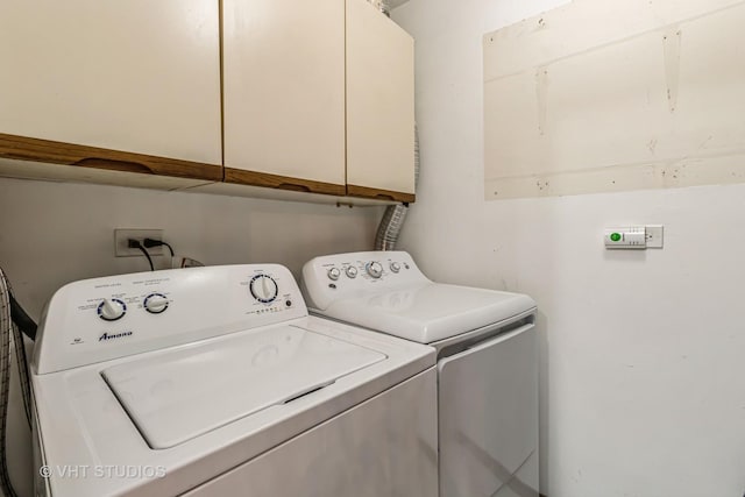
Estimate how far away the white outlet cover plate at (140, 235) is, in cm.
109.7
